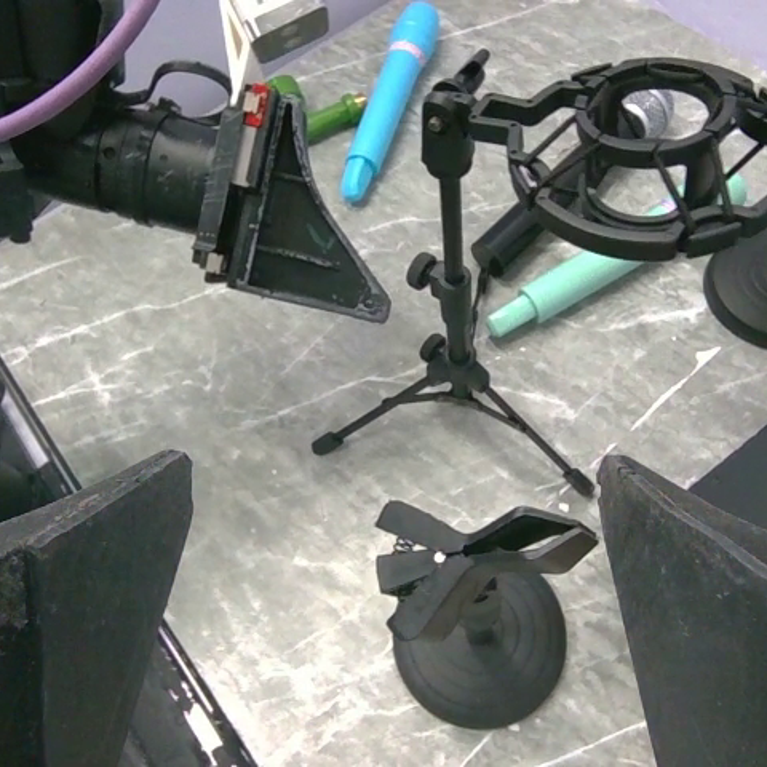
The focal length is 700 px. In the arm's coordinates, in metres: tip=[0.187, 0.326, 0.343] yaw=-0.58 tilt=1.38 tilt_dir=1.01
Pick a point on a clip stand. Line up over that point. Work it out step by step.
Clip stand: pixel (464, 687)
Spot straight below the gripper: (435, 582)
Gap right in the image ≈ -0.001 m
Gap up in the image ≈ -0.015 m
Image right, in the arm's axes = (cos(yaw), sin(yaw)) = (cos(-0.58), sin(-0.58)) = (0.836, -0.548)
Image up, in the arm's axes = (-sin(yaw), cos(yaw)) = (0.548, 0.836)
Move = gap right * image right + gap up * image up = -0.001 * (0.836, -0.548) + (-0.015) * (0.548, 0.836) = (-0.009, -0.012) m
Goal = tip + move = (0.187, 0.326) + (-0.009, -0.012) = (0.178, 0.314) m
Distance to move = sqrt((-0.009)^2 + (-0.012)^2) = 0.015 m
Lined up to begin with (within 0.02 m)? 0.015 < 0.02, so yes
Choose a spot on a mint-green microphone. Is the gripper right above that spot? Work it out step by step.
Mint-green microphone: pixel (592, 270)
Spot straight below the gripper: (435, 582)
Gap right in the image ≈ 0.106 m
Gap up in the image ≈ 0.275 m
Image right, in the arm's axes = (cos(yaw), sin(yaw)) = (cos(-0.58), sin(-0.58)) = (0.836, -0.548)
Image up, in the arm's axes = (-sin(yaw), cos(yaw)) = (0.548, 0.836)
Move = gap right * image right + gap up * image up = 0.106 * (0.836, -0.548) + 0.275 * (0.548, 0.836) = (0.239, 0.172) m
Goal = tip + move = (0.187, 0.326) + (0.239, 0.172) = (0.426, 0.498) m
Distance to move = sqrt(0.239^2 + 0.172^2) = 0.294 m
Lined up (within 0.02 m)? 0.294 >= 0.02, so no
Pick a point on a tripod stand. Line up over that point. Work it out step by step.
Tripod stand: pixel (454, 371)
Spot straight below the gripper: (435, 582)
Gap right in the image ≈ 0.001 m
Gap up in the image ≈ 0.176 m
Image right, in the arm's axes = (cos(yaw), sin(yaw)) = (cos(-0.58), sin(-0.58)) = (0.836, -0.548)
Image up, in the arm's axes = (-sin(yaw), cos(yaw)) = (0.548, 0.836)
Move = gap right * image right + gap up * image up = 0.001 * (0.836, -0.548) + 0.176 * (0.548, 0.836) = (0.097, 0.147) m
Goal = tip + move = (0.187, 0.326) + (0.097, 0.147) = (0.284, 0.473) m
Distance to move = sqrt(0.097^2 + 0.147^2) = 0.176 m
Lined up to begin with (within 0.02 m)? 0.176 >= 0.02, so no
